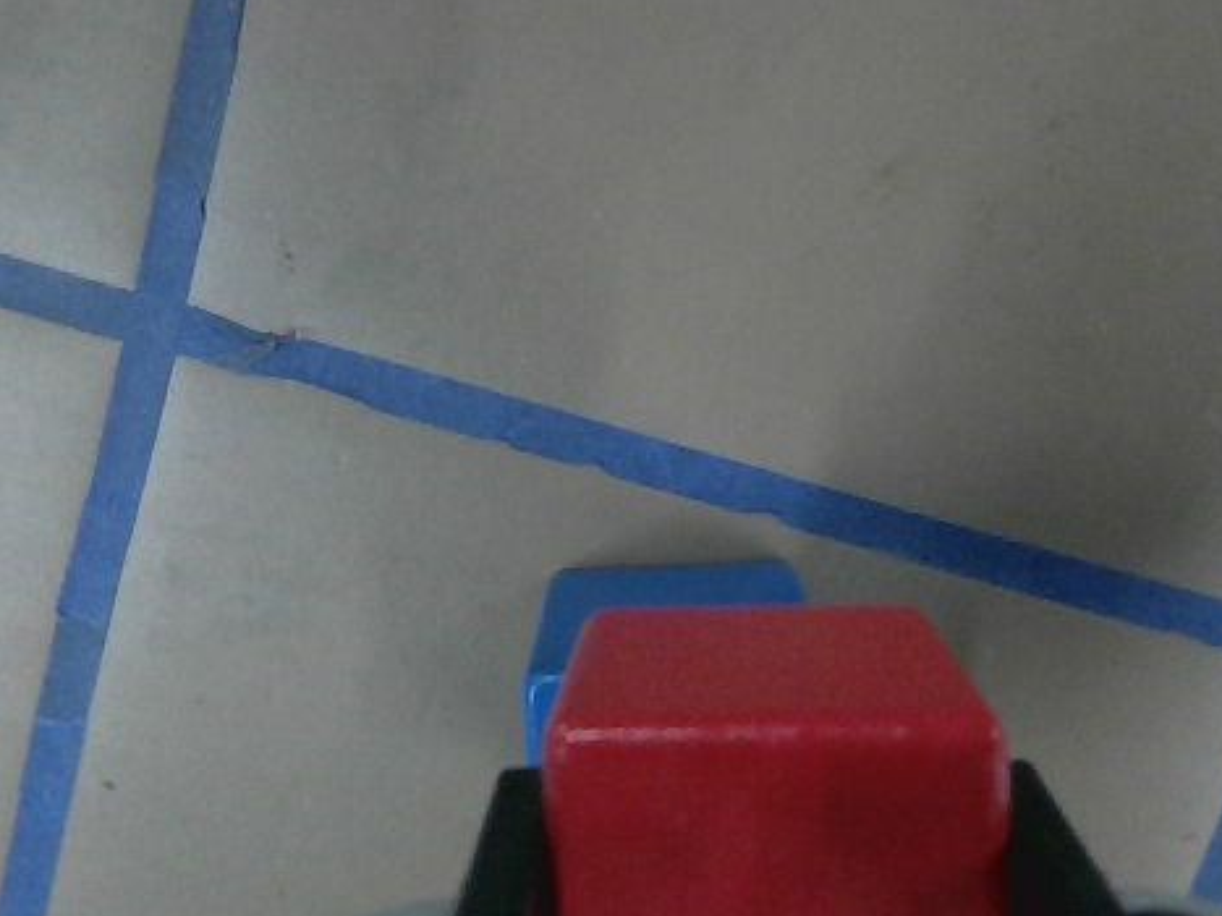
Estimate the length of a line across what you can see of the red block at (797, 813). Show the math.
Real size ≈ 5.0 cm
Endpoints: (548, 813), (1008, 813)
Size in the image = 1008 - 548 = 460 px
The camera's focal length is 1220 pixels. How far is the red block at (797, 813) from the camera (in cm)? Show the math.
Distance = focal length * real size / size in the image = 1220 * 5.0 / 460 = 13.3 cm
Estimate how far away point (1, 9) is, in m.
0.22
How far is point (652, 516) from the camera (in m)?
0.24
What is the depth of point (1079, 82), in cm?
22.4
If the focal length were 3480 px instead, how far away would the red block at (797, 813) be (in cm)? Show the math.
Distance = focal length * real size / size in the image = 3480 * 5.0 / 460 = 37.8 cm
